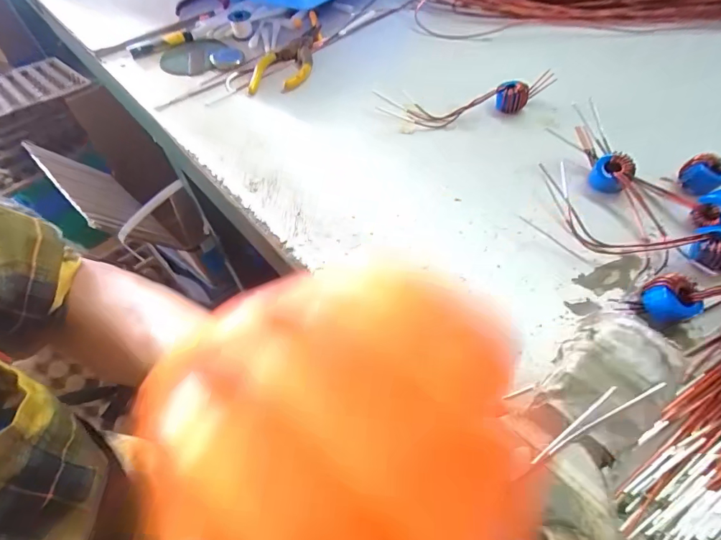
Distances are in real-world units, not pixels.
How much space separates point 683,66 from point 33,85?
137.1 cm

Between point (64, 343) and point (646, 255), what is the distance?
43.3 centimetres

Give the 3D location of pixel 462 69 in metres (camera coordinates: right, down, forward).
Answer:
(0.138, -0.273, 0.549)

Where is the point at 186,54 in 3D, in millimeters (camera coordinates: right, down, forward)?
(-214, -265, 495)

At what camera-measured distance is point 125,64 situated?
1.636ft

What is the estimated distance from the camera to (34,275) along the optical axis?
0.271m

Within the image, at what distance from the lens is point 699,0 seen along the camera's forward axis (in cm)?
48.8

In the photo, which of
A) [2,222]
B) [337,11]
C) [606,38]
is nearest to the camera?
[2,222]

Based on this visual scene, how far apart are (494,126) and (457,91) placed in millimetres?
226

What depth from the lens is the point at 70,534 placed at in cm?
25.8

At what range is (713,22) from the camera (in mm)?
490

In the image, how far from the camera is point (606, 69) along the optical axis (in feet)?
1.729

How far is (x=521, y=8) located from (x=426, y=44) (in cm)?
12.4

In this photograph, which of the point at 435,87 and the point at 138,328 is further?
the point at 435,87

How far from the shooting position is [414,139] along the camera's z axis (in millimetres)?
391

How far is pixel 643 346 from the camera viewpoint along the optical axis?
0.527ft

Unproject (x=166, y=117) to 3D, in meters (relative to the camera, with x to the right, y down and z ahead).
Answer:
(-0.205, -0.162, 0.427)

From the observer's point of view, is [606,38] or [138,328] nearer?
[138,328]

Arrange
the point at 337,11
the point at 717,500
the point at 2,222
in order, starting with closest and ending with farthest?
the point at 717,500, the point at 2,222, the point at 337,11

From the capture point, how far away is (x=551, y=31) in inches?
19.67

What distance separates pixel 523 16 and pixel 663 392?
51.8cm

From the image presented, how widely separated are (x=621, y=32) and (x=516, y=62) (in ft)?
0.407

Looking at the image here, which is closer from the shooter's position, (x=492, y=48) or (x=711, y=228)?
(x=711, y=228)
